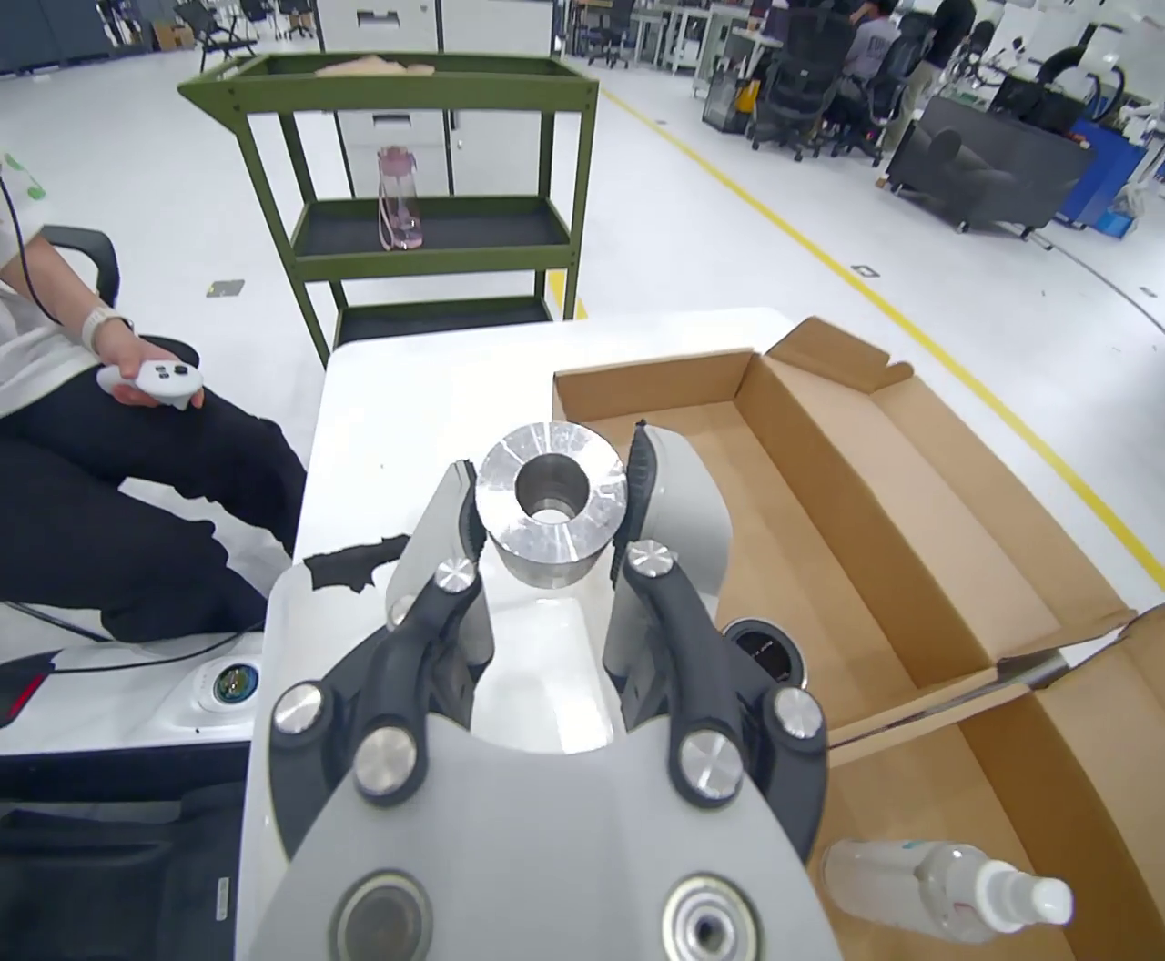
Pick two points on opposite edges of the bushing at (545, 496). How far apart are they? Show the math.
Actual size ≈ 3.9 cm
Endpoints: (488, 452), (608, 546)
Apparent size = √((608 - 488)² + (546 - 452)²) = 152 px
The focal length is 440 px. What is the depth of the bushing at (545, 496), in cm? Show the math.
Depth = focal length · actual size / apparent size = 440 · 3.9 / 152 = 11.3 cm
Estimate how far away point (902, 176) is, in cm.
256.8
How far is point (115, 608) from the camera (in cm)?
45.5
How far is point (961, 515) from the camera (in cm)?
39.4
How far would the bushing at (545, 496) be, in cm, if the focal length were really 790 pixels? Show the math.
Depth = focal length · actual size / apparent size = 790 · 3.9 / 152 = 20.3 cm
